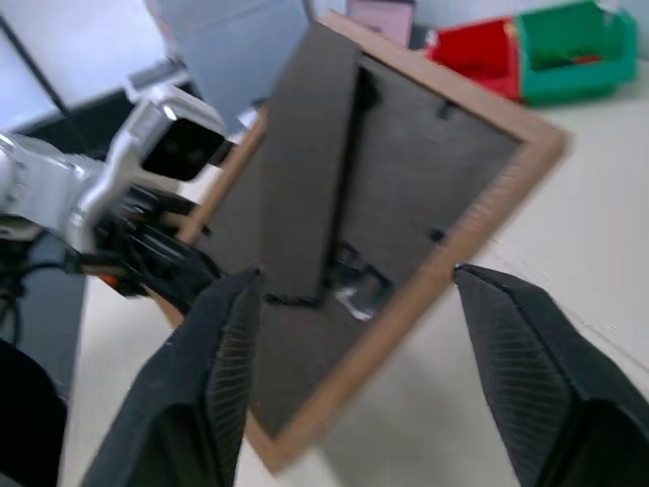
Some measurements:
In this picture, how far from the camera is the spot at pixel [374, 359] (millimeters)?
151 mm
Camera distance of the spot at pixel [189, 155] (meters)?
0.242 m
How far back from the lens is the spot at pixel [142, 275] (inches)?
8.0 in
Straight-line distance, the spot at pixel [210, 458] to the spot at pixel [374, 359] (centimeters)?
9.7 cm
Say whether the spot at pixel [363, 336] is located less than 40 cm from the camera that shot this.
yes
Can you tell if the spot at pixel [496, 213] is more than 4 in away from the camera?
yes
